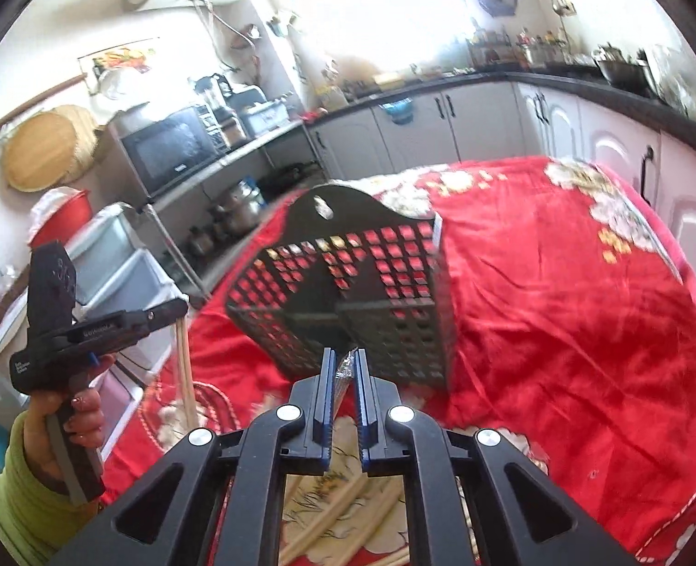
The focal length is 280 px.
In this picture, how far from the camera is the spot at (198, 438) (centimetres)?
6.0

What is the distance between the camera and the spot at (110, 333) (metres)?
0.155

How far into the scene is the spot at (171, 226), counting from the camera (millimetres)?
1150

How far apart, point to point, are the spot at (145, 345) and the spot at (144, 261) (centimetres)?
27.8

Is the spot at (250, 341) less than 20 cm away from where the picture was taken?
no

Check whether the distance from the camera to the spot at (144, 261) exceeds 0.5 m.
yes

